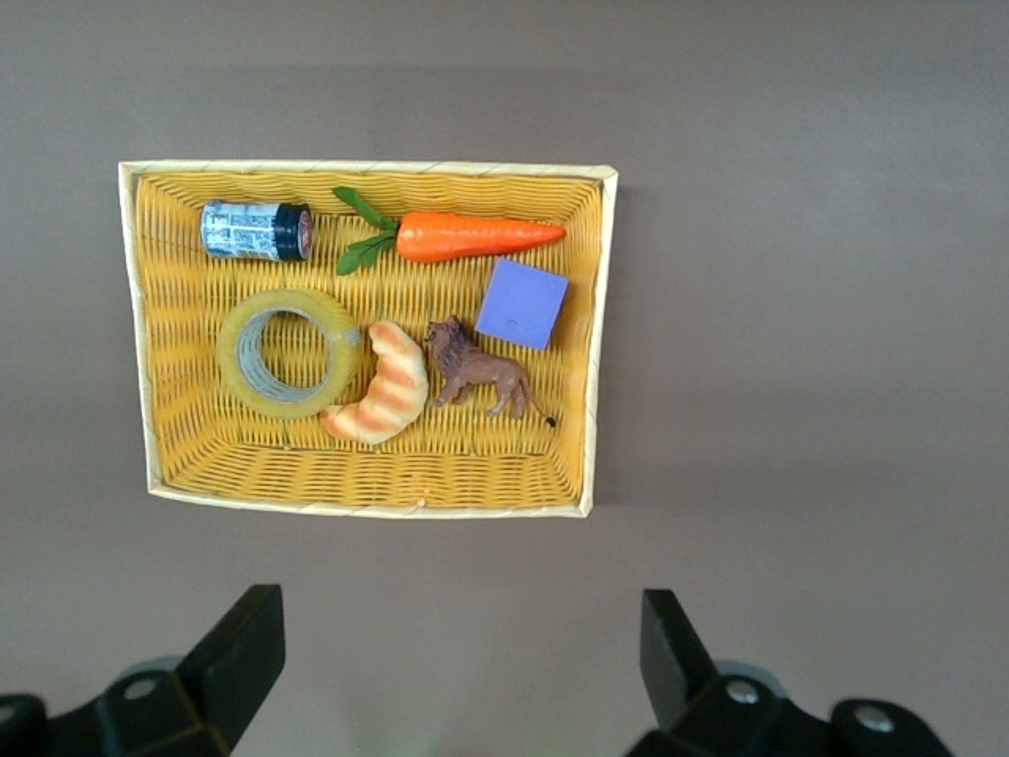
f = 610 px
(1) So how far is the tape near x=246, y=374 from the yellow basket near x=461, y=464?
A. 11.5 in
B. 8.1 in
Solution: B
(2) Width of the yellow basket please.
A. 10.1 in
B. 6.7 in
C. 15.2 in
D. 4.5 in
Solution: C
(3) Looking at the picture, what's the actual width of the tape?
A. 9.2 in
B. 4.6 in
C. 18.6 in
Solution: B
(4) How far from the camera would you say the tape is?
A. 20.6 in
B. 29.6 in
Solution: A
